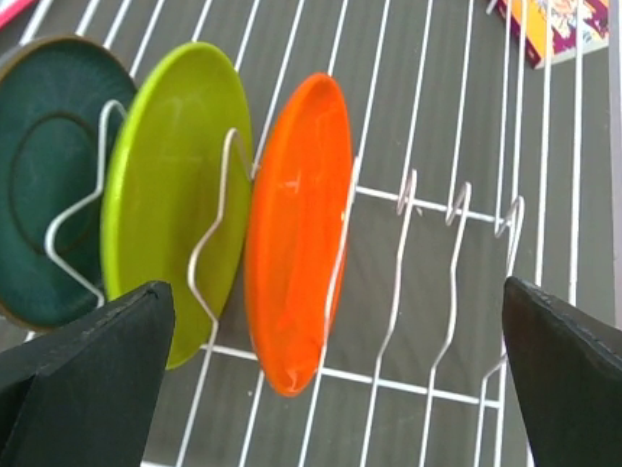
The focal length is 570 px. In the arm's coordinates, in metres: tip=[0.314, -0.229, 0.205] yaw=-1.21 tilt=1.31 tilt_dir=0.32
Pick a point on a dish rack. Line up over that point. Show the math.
Dish rack: at (399, 457)
Going straight down, the gripper lands at: (293, 369)
Error right in the image ≈ 0.069 m
Error up in the image ≈ -0.033 m
Image right, in the arm's axes = (cos(yaw), sin(yaw)) = (cos(-1.21), sin(-1.21)) = (0.353, -0.936)
Image up, in the arm's axes = (-sin(yaw), cos(yaw)) = (0.936, 0.353)
Move = error right · image right + error up · image up = 0.069 · (0.353, -0.936) + (-0.033) · (0.936, 0.353) = (-0.007, -0.076) m
New position = tip + move = (0.314, -0.229) + (-0.007, -0.076) = (0.307, -0.305) m
Length of the move = √((-0.007)² + (-0.076)²) = 0.076 m
Lined up before the move (within 0.02 m)? 0.076 ≥ 0.02, so no
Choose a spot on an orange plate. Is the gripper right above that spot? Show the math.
Orange plate: at (305, 169)
Going straight down, the gripper lands at: (293, 369)
Error right in the image ≈ -0.001 m
Error up in the image ≈ 0.080 m
Image right, in the arm's axes = (cos(yaw), sin(yaw)) = (cos(-1.21), sin(-1.21)) = (0.353, -0.936)
Image up, in the arm's axes = (-sin(yaw), cos(yaw)) = (0.936, 0.353)
Move = error right · image right + error up · image up = -0.001 · (0.353, -0.936) + 0.080 · (0.936, 0.353) = (0.075, 0.029) m
New position = tip + move = (0.314, -0.229) + (0.075, 0.029) = (0.389, -0.200) m
Length of the move = √(0.075² + 0.029²) = 0.080 m
Lined up (within 0.02 m)? 0.080 ≥ 0.02, so no
